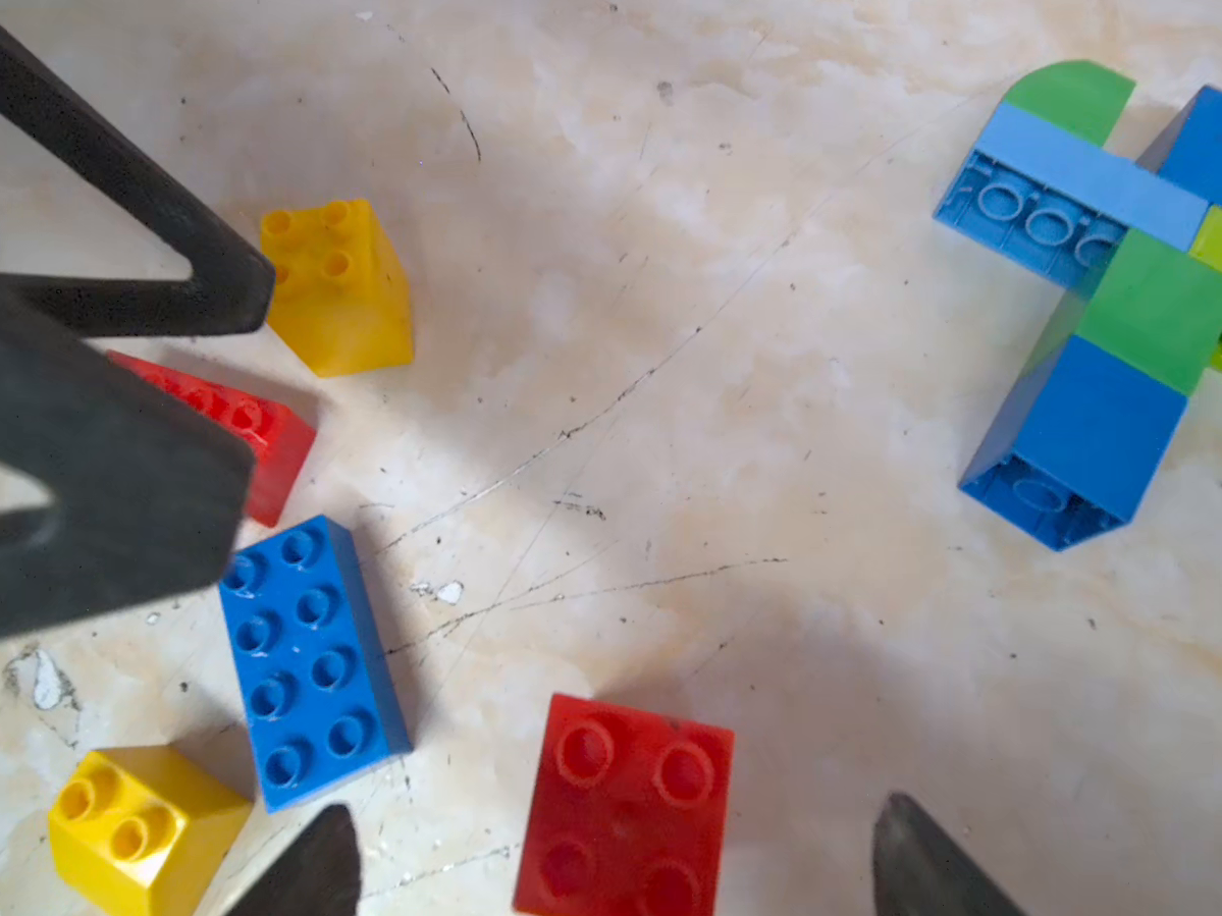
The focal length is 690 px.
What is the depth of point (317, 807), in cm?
18.2
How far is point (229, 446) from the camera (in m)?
0.066
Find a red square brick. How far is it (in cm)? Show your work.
Pixel: (623, 818)
Opposite edges: (531, 806), (722, 842)
Apparent size = sqrt((722 - 531)**2 + (842 - 806)**2) = 194 px
Real size ~ 3.1 cm
Distance = focal length * real size / apparent size = 690 * 3.1 / 194 = 11.0 cm
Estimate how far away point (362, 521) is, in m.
0.208
